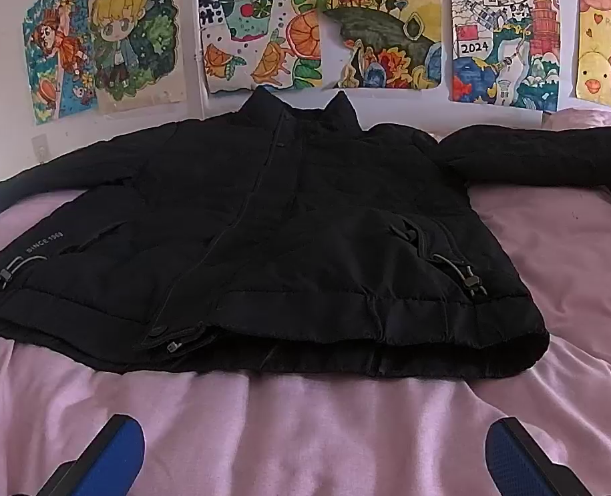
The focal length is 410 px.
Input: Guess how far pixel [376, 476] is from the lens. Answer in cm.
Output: 16.2 cm
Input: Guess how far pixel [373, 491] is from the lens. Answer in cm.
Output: 15.5 cm
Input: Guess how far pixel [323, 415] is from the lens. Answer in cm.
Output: 19.5 cm
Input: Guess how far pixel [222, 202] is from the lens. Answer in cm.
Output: 49.8 cm
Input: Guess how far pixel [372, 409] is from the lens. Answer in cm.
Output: 19.7 cm
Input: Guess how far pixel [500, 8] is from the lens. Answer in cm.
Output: 67.9 cm
